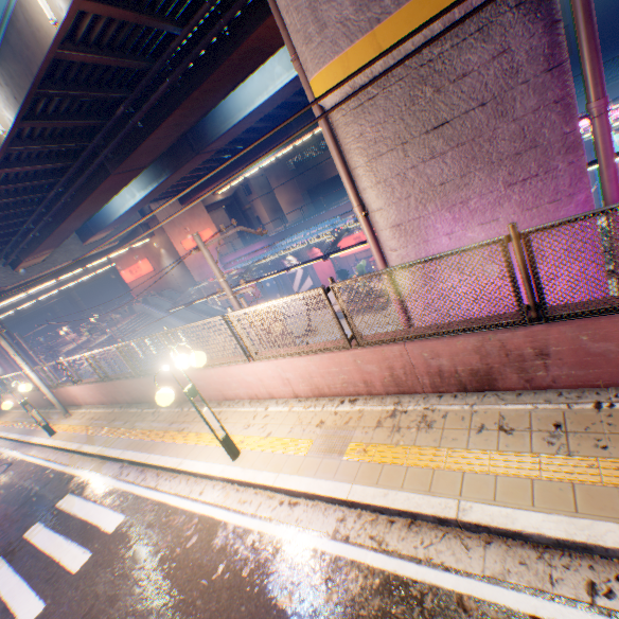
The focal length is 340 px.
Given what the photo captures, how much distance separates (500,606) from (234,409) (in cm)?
606

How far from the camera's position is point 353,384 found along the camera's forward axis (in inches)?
241

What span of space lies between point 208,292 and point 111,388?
25.7 m

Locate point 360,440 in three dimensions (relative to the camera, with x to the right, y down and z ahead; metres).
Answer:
(0.79, 2.04, 5.24)

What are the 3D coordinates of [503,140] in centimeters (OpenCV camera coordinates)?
(267, -232, 477)

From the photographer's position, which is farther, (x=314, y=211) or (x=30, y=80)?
(x=314, y=211)

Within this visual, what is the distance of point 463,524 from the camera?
358 cm

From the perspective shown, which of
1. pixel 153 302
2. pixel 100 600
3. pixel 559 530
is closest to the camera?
pixel 559 530

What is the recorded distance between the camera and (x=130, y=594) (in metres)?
4.83

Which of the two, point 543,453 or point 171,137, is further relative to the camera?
point 171,137

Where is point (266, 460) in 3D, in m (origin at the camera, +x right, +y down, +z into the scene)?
(-0.75, 2.63, 5.80)

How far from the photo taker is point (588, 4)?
14.4 ft

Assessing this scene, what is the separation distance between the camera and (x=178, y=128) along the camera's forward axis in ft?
44.1

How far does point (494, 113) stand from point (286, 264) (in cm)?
3067

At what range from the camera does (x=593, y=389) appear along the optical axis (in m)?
4.22

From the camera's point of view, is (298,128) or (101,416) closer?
(101,416)

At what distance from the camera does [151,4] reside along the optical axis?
29.8 ft

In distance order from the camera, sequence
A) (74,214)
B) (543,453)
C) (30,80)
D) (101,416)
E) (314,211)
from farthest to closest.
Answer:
(314,211) > (74,214) > (101,416) > (30,80) > (543,453)

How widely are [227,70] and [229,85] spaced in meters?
1.24

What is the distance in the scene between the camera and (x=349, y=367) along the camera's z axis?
5947 millimetres

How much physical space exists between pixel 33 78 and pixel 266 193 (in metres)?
51.4

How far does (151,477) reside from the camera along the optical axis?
7320 millimetres

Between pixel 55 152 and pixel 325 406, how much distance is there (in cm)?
1558
